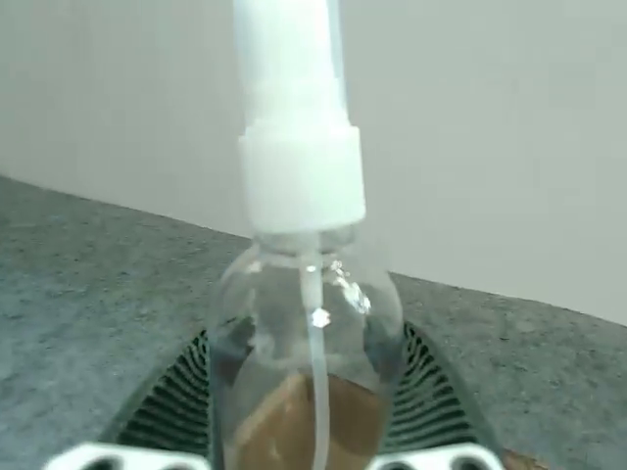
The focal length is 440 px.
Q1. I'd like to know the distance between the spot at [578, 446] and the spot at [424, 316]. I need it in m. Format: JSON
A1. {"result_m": 0.100}

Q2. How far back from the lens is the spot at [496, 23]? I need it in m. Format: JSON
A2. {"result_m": 0.237}

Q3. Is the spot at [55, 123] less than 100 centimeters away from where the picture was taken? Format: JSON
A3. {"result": true}

